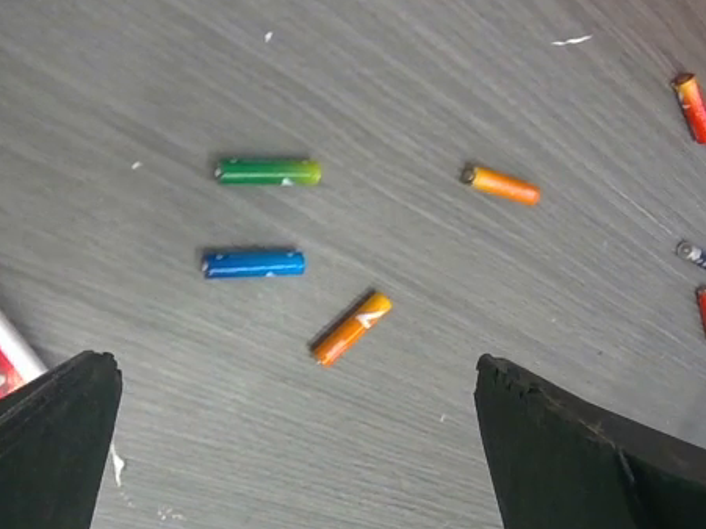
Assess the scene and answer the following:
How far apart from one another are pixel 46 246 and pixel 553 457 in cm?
19.4

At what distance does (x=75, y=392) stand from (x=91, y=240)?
0.13 metres

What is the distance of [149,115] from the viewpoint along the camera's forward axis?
22.9 centimetres

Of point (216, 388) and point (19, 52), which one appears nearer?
point (19, 52)

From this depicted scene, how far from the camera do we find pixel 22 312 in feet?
0.73

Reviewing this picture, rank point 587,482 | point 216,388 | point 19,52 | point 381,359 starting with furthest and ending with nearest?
point 381,359 → point 216,388 → point 19,52 → point 587,482

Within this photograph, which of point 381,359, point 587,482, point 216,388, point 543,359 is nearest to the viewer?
point 587,482

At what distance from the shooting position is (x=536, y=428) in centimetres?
10.9

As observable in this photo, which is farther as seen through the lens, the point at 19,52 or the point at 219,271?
the point at 219,271

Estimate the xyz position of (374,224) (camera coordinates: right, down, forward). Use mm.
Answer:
(10, -18, 284)

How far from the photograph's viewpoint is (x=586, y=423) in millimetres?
95

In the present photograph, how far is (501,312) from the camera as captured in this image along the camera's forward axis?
33.2 centimetres

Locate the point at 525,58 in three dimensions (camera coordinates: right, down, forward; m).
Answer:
(0.082, -0.098, 0.304)

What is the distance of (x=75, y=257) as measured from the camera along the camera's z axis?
227mm

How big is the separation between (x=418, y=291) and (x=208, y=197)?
0.11 m

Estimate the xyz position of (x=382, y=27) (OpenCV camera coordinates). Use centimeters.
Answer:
(1.2, -10.0, 26.6)

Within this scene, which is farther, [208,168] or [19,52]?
[208,168]

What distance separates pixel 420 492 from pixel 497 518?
0.07m

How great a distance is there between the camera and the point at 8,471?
0.278 ft

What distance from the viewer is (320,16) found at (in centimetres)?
25.2

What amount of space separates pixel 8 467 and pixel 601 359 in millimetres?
356

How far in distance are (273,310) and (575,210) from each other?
0.18 meters

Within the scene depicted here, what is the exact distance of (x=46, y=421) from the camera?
0.10 metres
